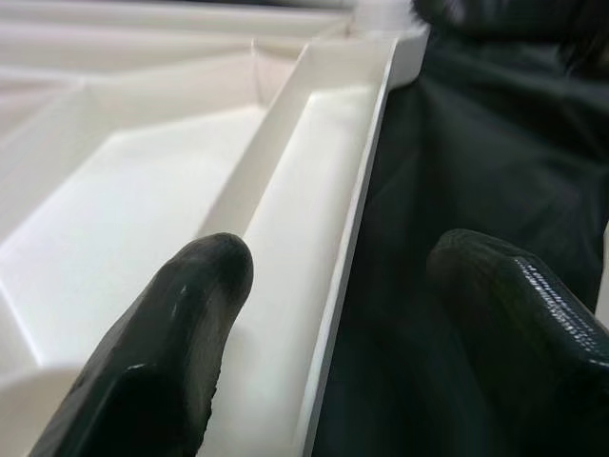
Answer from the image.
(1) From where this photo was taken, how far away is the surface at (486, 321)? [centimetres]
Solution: around 7.4 cm
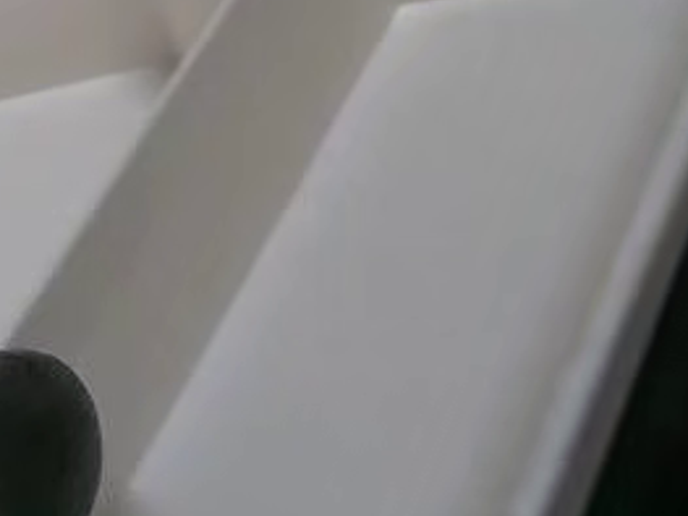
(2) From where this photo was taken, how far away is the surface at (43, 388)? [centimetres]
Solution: around 9.5 cm
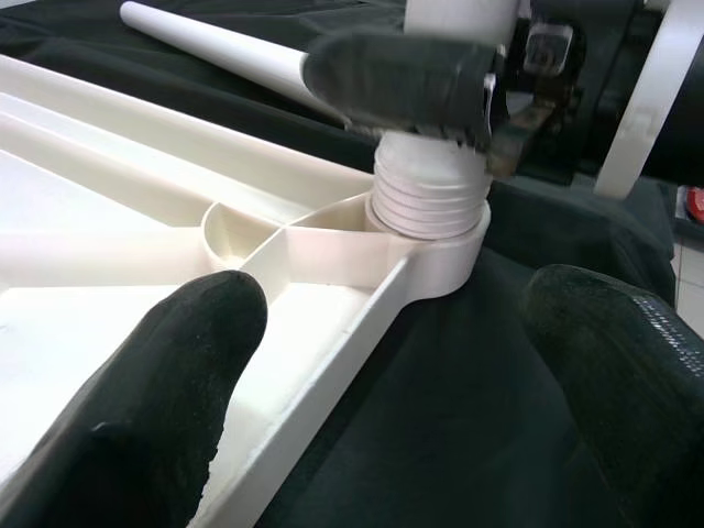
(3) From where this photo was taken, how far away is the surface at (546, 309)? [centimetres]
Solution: around 8.8 cm
